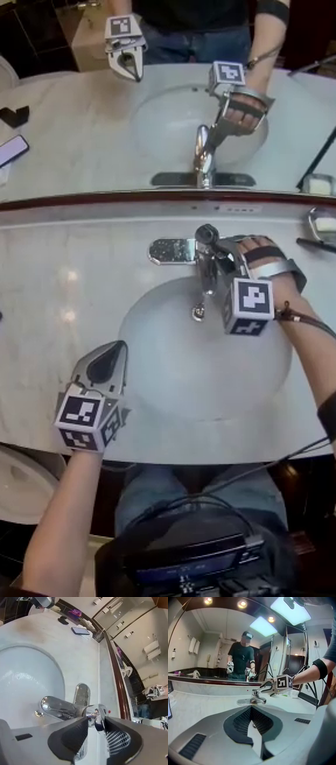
Tell me the distance between the camera and the spout at pixel 57,707. [cm]
Maybe 11.2 centimeters.
Compute the norm of the vector from pixel 99,638 to the spout at pixel 57,707. [cm]
~80.2 centimeters
What's the distance to pixel 106,654 from the camera position? [cm]
Maybe 42.0 centimeters.
Distance of pixel 88,663 from the lens? [cm]
Approximately 38.2 centimeters.
How far away does pixel 99,638 sit from the point where this was shot? [cm]
Estimated at 66.8 centimeters.
Of the two, pixel 141,674 and pixel 118,668, which is closest to the camera?
Pixel 118,668 sits closer.
